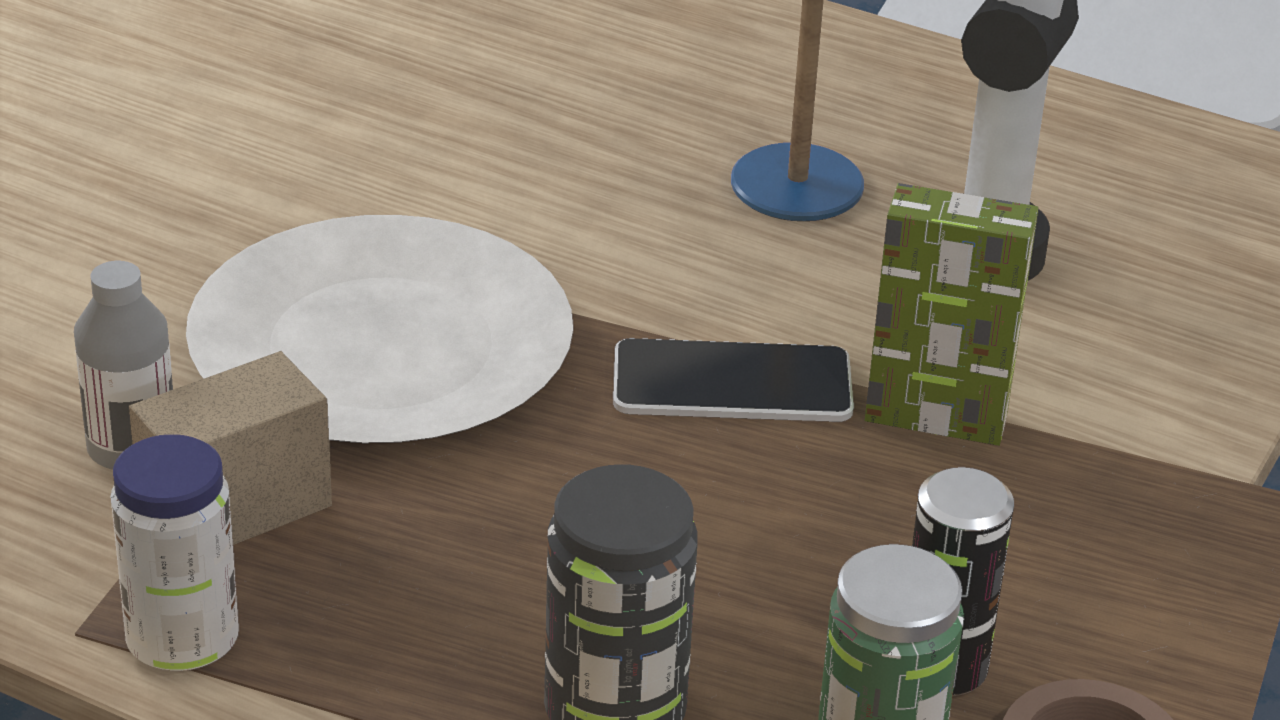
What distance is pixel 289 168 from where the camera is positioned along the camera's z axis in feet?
6.523

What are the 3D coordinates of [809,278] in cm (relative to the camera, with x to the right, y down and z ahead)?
(11.9, -5.7, 190.0)

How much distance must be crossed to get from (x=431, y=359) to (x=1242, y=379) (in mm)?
545

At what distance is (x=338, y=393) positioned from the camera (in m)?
1.765

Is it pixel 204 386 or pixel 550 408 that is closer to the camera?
pixel 204 386

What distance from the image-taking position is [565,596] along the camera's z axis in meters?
1.459

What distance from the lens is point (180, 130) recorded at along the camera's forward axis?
2024 mm

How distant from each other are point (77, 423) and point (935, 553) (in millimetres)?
581

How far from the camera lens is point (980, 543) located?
1.490 metres

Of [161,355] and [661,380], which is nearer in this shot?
[161,355]

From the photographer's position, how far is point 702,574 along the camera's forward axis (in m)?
1.642

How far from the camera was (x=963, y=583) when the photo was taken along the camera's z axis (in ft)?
4.943

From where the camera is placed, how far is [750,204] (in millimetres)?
1964

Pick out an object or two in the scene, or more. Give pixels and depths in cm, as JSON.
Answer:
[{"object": "jar", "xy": [892, 637], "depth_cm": 142.7}]

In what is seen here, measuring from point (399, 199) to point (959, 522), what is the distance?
0.626m

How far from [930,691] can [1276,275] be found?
605 millimetres

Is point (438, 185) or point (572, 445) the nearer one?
point (572, 445)

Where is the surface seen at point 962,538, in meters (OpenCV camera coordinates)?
(0.177, 0.098, 1.487)
